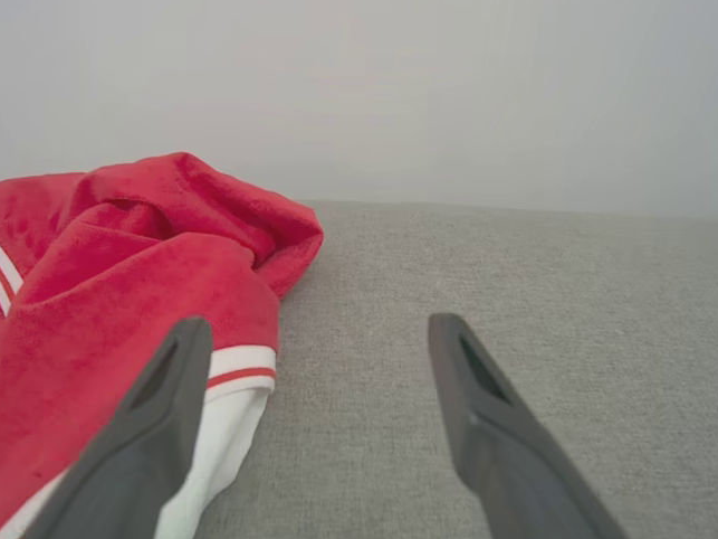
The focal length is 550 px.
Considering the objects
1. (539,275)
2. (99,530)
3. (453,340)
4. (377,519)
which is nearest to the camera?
(99,530)

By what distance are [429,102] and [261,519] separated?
497 mm

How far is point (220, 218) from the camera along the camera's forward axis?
28.2cm

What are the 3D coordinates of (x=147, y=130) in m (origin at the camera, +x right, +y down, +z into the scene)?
(-0.238, -0.157, 0.606)

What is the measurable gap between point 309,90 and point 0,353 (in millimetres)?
456

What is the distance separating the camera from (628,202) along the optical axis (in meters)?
0.668

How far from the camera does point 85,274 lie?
22.3 cm

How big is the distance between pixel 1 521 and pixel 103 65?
52.2 centimetres

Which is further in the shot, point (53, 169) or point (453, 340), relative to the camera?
point (53, 169)

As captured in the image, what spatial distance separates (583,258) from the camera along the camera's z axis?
1.206ft

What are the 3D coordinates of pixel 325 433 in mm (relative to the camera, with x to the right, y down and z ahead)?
(-15, 71, 235)

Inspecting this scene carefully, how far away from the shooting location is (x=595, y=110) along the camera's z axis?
0.609 metres

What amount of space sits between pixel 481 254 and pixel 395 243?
0.190ft

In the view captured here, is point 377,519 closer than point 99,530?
No

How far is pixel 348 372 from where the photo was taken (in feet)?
0.868

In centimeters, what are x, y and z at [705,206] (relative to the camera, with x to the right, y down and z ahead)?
(41.6, -7.6, 67.3)

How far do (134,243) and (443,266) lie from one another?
0.620 feet

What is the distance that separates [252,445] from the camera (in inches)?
8.98

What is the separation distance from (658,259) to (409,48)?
332 mm

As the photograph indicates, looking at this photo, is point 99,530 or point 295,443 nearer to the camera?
point 99,530

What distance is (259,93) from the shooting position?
0.590m

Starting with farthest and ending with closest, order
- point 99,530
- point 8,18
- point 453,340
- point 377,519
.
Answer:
point 8,18 → point 377,519 → point 453,340 → point 99,530

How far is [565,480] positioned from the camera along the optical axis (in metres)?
0.070
